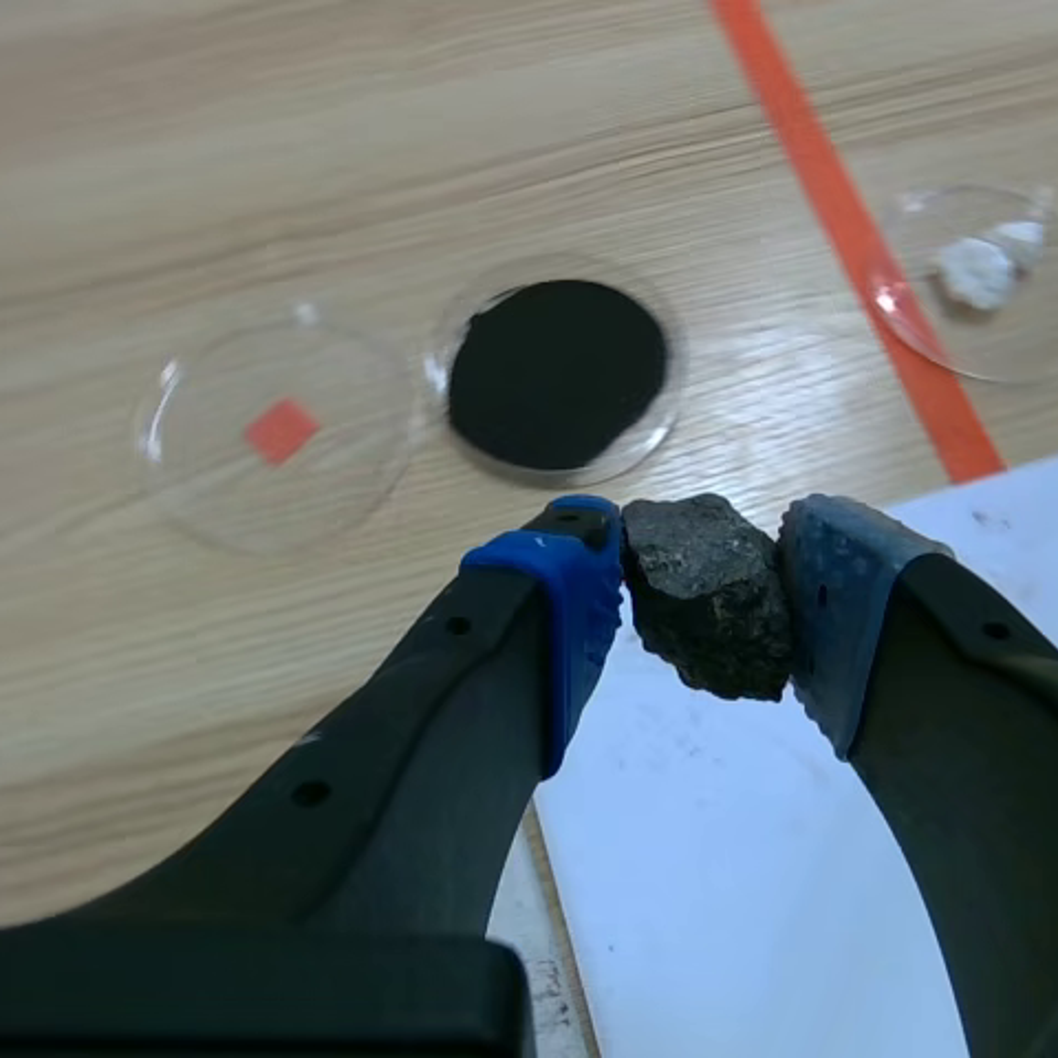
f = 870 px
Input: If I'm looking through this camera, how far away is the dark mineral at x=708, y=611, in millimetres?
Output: 136 mm, roughly.
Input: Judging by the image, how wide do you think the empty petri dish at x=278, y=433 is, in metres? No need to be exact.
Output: roughly 0.10 m
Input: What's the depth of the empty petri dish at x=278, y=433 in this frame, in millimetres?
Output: Close to 300 mm.
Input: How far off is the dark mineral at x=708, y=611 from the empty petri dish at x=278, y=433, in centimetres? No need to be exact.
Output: 22 cm
